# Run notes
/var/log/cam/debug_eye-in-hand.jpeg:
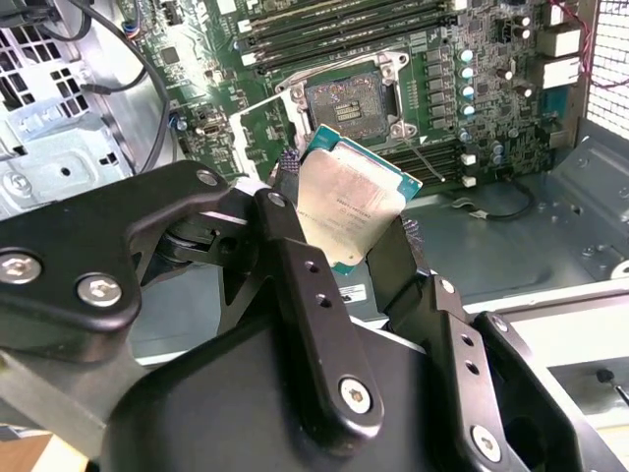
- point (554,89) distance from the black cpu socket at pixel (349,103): 6.1in.
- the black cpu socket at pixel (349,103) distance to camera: 12.0in.
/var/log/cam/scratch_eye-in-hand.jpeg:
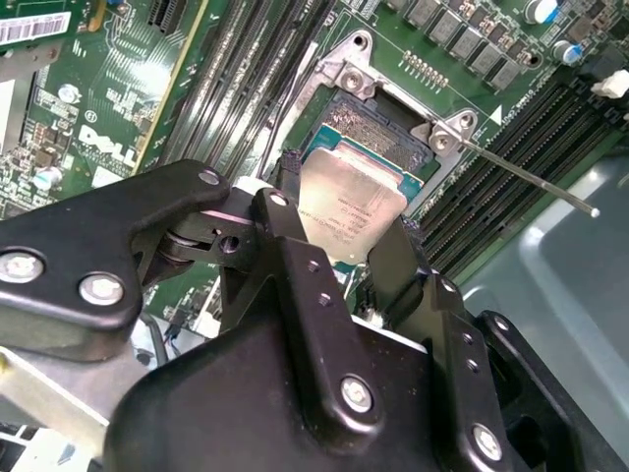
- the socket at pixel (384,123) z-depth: 6.5in.
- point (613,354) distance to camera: 5.3in.
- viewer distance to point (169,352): 8.6in.
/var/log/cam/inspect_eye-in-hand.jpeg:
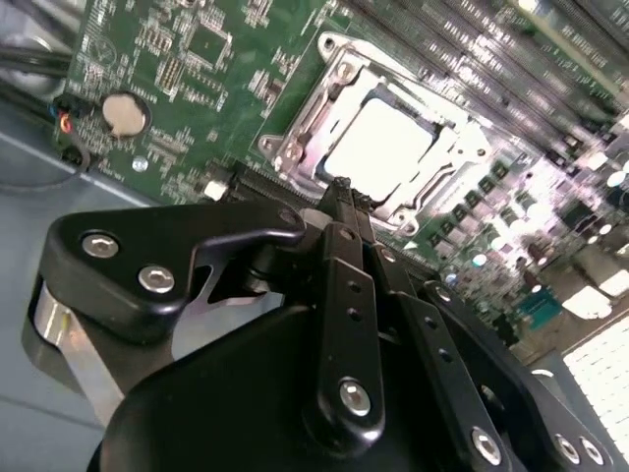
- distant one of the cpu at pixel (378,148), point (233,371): The cpu at pixel (378,148).
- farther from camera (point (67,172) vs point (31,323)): Point (67,172).
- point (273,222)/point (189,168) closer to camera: Point (273,222).
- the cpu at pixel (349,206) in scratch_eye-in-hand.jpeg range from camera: 5.8in.
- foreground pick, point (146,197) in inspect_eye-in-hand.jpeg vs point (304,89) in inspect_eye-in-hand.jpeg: Point (304,89) in inspect_eye-in-hand.jpeg.
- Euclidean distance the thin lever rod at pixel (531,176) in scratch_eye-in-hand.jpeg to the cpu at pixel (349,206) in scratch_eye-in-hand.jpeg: 2.4in.
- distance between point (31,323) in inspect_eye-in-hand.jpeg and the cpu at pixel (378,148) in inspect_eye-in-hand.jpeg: 6.1in.
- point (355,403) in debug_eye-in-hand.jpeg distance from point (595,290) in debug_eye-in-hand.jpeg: 8.4in.
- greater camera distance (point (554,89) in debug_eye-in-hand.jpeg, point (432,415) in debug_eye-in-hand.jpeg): Point (554,89) in debug_eye-in-hand.jpeg.
